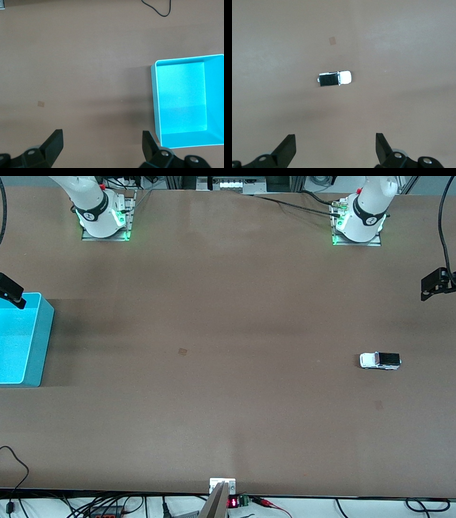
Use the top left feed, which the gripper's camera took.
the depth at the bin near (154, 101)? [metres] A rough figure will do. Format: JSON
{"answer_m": 0.55}
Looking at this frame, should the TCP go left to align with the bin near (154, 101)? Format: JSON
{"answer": false}
